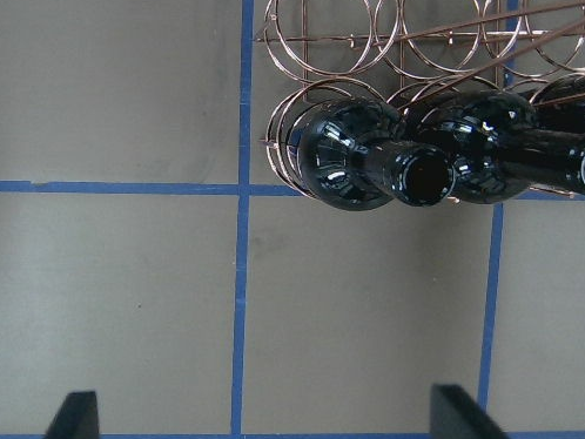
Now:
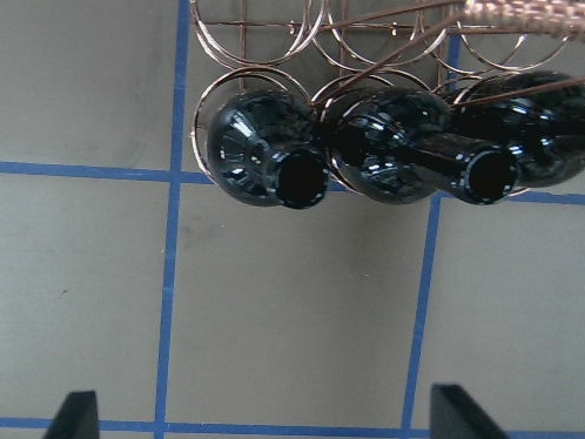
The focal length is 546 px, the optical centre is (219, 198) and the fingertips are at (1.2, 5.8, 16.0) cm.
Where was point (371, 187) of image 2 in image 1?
[460, 187]
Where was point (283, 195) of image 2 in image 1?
[411, 194]
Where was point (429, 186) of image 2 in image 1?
[524, 183]
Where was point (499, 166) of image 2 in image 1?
out of view
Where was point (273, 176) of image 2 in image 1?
[399, 177]
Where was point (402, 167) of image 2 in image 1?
[497, 166]
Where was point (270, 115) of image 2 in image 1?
[362, 122]
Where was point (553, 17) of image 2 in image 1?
out of view
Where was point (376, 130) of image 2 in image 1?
[464, 133]
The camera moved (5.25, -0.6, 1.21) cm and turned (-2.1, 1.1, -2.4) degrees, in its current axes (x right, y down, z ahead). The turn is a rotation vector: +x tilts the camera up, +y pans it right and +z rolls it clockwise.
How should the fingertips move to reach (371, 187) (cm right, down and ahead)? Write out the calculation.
Same point in image 1: (460, 187)
Lens distortion: small
With the camera's turn undone = (460, 187) rotated by (2.1, -1.1, 2.4) degrees = (448, 177)
Parallax in x = 448 - 371 = 77 px
Pixels from centre = 448 - 219 = 229 px
Depth = (focal length × move right - pixels from centre × move ahead) / parallax = (546 × 5.25 - 229 × 1.21) / 77 = (2866.5 - 277.09) / 77 = 2589.41 / 77 = 33.6 cm
Right of the camera = (x - centre x) × depth / focal length = (371 - 219) × 33.6 / 546 = 9.4 cm
Down from the camera = (y - centre y) × depth / focal length = (187 - 198) × 33.6 / 546 = -0.7 cm
From the fingertips = (right, down, depth) - fingertips = (9.4, -0.7, 33.6) - (1.2, 5.8, 16.0) = (8.2, -6.5, 17.6) cm
Between the fingers? no
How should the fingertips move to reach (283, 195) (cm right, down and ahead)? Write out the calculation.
Same point in image 1: (411, 194)
Lens distortion: small
With the camera's turn undone = (411, 194) rotated by (2.1, -1.1, 2.4) degrees = (400, 182)
Parallax in x = 400 - 283 = 117 px
Pixels from centre = 400 - 219 = 181 px
Depth = (focal length × move right - pixels from centre × move ahead) / parallax = (546 × 5.25 - 181 × 1.21) / 117 = (2866.5 - 219.01) / 117 = 2647.49 / 117 = 22.6 cm
Right of the camera = (x - centre x) × depth / focal length = (283 - 219) × 22.6 / 546 = 2.6 cm
Down from the camera = (y - centre y) × depth / focal length = (195 - 198) × 22.6 / 546 = -0.1 cm
From the fingertips = (right, down, depth) - fingertips = (2.6, -0.1, 22.6) - (1.2, 5.8, 16.0) = (1.4, -5.9, 6.6) cm
Between the fingers? no
